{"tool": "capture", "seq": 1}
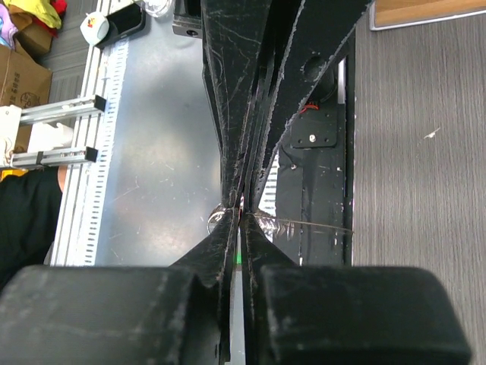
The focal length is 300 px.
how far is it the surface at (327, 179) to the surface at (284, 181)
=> 6.4 centimetres.
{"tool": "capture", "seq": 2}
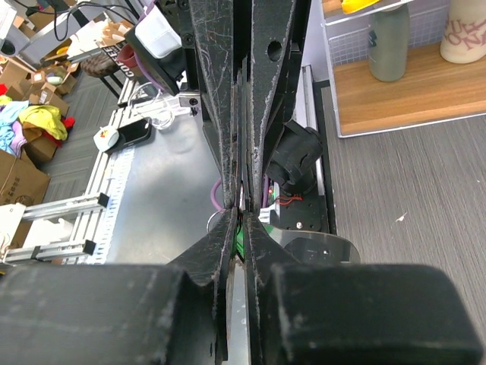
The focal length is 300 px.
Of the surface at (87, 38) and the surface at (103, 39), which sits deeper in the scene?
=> The surface at (87, 38).
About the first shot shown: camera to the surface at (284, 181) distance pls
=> 46.1 centimetres.
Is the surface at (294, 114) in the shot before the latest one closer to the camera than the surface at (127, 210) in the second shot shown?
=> Yes.
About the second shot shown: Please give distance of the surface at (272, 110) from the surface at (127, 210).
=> 59.5 centimetres.
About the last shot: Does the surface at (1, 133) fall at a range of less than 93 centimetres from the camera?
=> No.
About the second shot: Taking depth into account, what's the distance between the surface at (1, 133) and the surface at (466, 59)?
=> 273.3 centimetres.
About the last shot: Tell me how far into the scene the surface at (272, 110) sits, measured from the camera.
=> 15.8 centimetres.
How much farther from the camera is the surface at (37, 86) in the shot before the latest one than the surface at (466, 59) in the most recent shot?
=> 145.2 centimetres.
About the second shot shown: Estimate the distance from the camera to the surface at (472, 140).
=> 47.9 centimetres.
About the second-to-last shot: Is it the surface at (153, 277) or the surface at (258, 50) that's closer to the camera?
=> The surface at (153, 277).
